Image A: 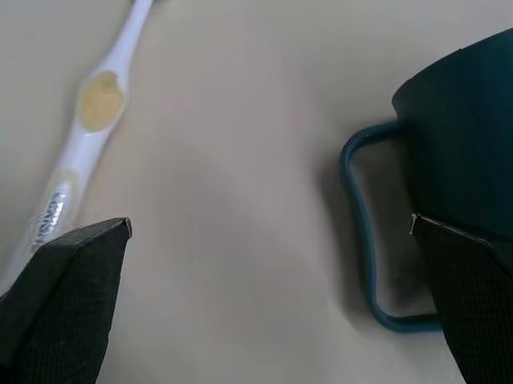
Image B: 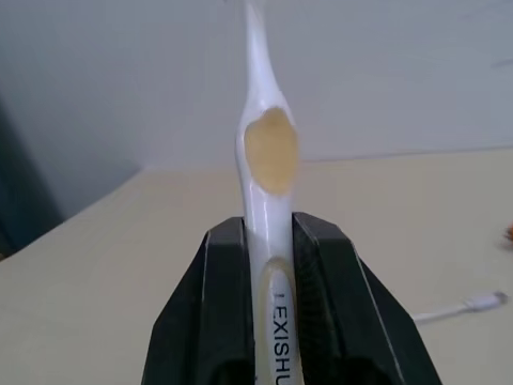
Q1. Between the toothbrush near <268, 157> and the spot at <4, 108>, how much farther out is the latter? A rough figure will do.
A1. About 813 mm.

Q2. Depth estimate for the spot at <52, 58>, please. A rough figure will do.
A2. Estimated at 812 mm.

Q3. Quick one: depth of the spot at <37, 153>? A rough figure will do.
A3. 938 mm or so.

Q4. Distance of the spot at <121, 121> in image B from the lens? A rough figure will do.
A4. Somewhere near 818 mm.

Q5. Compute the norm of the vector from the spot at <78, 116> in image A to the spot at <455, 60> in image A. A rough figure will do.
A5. 132 mm

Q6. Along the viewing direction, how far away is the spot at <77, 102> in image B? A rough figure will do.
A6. Depth: 835 mm.

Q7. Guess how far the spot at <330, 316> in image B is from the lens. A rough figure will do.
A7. It's about 62 mm away.

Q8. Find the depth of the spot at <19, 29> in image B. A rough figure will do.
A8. The depth is 812 mm.

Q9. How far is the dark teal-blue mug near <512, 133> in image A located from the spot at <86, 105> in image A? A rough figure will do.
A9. Close to 143 mm.

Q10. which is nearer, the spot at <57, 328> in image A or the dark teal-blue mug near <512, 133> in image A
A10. The spot at <57, 328> in image A is closer to the camera.

